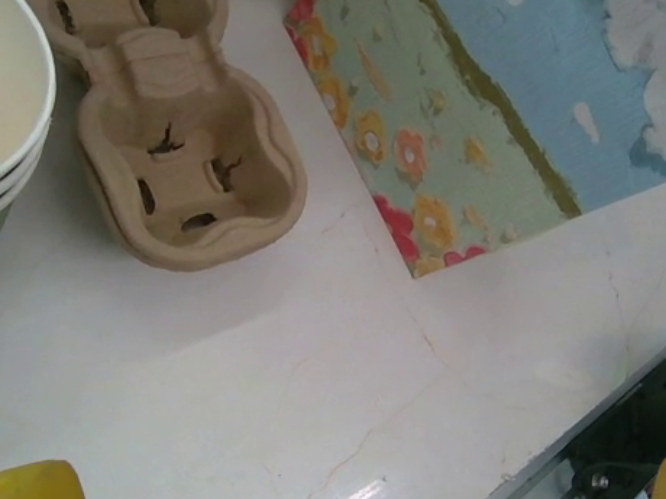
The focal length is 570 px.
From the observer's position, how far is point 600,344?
19.59 inches

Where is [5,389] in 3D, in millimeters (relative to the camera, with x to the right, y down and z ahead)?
(-155, 67, 271)

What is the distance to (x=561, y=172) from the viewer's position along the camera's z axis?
0.888 feet

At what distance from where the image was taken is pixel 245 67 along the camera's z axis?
39.1 centimetres

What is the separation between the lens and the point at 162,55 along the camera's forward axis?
29.7cm

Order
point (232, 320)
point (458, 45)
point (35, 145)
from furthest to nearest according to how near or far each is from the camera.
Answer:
point (232, 320), point (458, 45), point (35, 145)

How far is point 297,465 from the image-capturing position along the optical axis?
330mm

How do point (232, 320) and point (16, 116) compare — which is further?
point (232, 320)

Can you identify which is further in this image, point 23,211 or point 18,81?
point 23,211

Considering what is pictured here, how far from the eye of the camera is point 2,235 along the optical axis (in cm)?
28.9

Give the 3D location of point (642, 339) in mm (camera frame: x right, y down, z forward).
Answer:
(299, 87, 532)

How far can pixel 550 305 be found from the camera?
477mm

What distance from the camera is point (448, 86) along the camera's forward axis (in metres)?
0.31

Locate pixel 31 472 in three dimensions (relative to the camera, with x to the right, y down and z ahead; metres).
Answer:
(-0.046, 0.034, 0.086)

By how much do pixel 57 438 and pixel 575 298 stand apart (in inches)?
16.40

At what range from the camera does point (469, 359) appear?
417 millimetres

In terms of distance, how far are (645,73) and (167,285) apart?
0.26 meters

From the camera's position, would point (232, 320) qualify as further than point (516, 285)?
No

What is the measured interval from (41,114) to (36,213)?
5.71 inches

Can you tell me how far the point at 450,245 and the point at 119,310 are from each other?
0.649 ft

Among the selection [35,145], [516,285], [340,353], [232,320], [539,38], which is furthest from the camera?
[516,285]

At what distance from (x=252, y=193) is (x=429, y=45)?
0.417 feet

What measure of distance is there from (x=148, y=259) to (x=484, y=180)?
0.18 metres
